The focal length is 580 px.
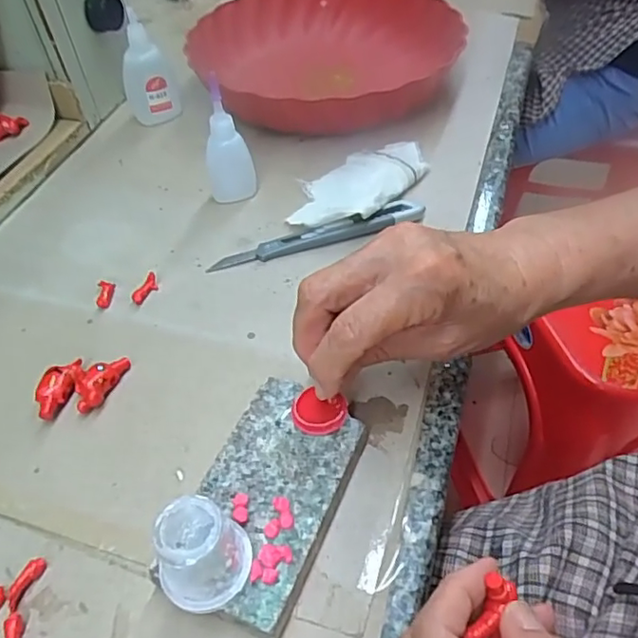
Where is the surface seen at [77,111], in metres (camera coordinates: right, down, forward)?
(-0.208, -0.179, 0.501)

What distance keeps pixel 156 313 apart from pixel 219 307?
0.130ft

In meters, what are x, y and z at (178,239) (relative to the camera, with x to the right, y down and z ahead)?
(-0.101, -0.057, 0.417)

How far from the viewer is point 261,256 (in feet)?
1.30

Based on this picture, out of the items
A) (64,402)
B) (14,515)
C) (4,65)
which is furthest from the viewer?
(4,65)

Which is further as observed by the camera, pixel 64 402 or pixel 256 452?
pixel 64 402

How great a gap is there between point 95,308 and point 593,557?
0.34 metres

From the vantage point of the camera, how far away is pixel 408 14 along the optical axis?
0.59 m

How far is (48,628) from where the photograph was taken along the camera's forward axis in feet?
0.82

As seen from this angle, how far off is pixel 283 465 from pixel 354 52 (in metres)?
0.49

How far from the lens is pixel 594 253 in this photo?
0.28m

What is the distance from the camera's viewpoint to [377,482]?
0.28 metres

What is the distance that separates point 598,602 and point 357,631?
0.16 m

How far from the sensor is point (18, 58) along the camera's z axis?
18.85 inches

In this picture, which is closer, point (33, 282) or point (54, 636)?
point (54, 636)

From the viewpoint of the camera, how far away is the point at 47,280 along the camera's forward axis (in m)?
0.40

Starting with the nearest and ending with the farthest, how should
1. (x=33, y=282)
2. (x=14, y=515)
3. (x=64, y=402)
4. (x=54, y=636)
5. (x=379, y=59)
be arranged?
1. (x=54, y=636)
2. (x=14, y=515)
3. (x=64, y=402)
4. (x=33, y=282)
5. (x=379, y=59)

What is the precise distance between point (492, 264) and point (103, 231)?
295 millimetres

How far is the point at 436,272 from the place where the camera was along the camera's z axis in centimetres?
24.2

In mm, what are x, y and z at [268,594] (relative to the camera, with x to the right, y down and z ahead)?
(-21, 113, 235)

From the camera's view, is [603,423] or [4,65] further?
[603,423]

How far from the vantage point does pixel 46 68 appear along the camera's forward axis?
0.48 metres

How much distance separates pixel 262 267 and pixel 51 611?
0.23 metres
